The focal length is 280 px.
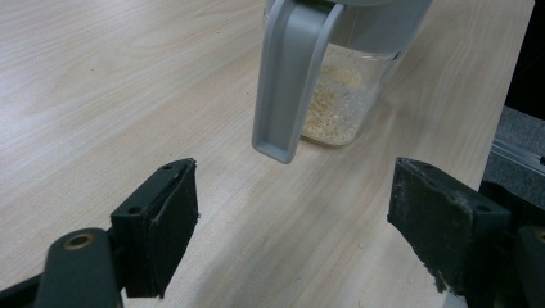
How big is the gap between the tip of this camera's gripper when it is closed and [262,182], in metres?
0.04

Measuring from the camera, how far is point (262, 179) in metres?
0.15

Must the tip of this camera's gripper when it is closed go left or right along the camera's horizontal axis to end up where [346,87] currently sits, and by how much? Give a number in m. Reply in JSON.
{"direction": "right", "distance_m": 0.026}

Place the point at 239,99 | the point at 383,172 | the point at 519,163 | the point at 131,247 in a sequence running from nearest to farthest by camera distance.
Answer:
the point at 131,247 < the point at 383,172 < the point at 239,99 < the point at 519,163

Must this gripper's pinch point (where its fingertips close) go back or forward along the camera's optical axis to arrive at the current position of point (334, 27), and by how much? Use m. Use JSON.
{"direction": "back", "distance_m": 0.020}

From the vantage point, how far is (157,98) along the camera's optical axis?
185mm

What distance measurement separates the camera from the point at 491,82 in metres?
0.24

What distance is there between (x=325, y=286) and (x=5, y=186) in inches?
6.38

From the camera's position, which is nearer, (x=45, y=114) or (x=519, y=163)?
(x=45, y=114)

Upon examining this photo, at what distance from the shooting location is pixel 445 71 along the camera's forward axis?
24.0cm

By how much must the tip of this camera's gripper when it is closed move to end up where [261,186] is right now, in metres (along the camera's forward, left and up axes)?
(0.038, 0.016, -0.010)

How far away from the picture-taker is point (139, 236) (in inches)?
2.45

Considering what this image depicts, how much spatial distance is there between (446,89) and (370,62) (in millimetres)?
141

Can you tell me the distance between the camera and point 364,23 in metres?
0.11

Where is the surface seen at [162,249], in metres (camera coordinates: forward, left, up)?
(0.069, 0.027, -0.024)

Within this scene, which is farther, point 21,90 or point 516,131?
point 516,131

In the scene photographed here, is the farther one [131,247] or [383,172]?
[383,172]

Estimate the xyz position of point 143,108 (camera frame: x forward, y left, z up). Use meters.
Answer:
(0.179, 0.083, 0.030)

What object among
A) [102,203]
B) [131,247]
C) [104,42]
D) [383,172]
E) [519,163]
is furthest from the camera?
[519,163]

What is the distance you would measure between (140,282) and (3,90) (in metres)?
0.19

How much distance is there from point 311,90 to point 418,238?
62 mm

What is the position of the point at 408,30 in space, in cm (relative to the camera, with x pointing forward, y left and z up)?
(11.7, -5.7, 5.3)

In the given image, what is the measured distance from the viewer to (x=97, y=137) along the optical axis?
0.527 feet

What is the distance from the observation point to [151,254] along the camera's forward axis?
6.4 cm

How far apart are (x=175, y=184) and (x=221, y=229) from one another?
0.206ft

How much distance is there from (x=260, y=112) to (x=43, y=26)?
0.22 metres

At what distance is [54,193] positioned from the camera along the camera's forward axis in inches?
5.41
